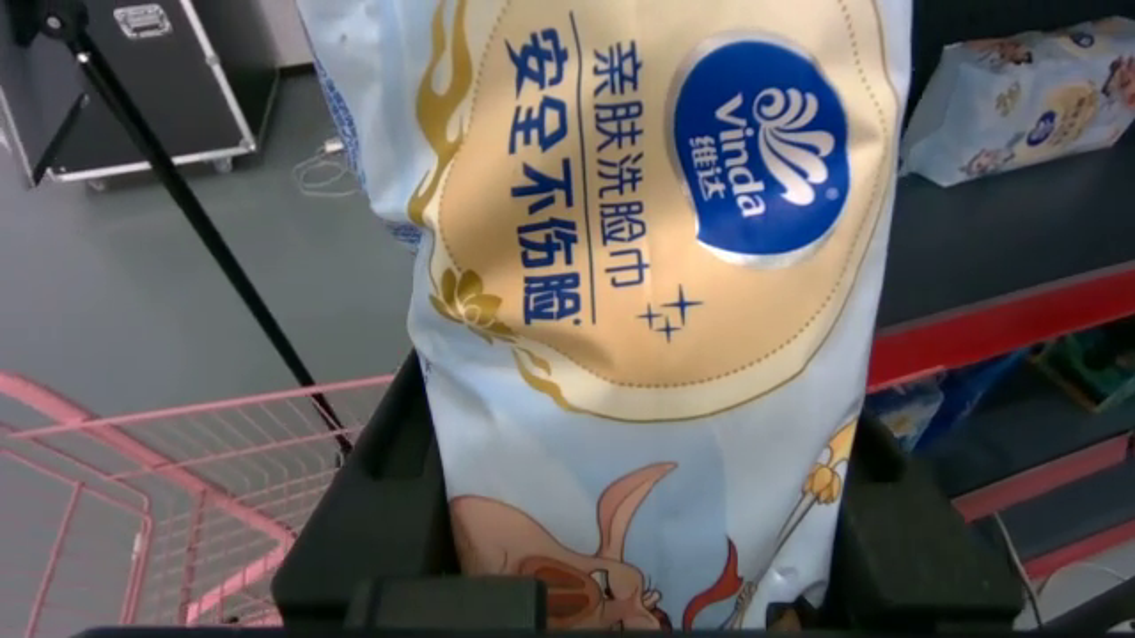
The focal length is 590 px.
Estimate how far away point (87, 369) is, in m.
1.627
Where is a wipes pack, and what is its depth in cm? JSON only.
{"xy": [1025, 103], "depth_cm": 48.4}
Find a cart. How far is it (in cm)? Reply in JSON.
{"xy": [116, 543], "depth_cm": 131.3}
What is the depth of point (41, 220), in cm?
206.7
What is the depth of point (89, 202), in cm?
212.5
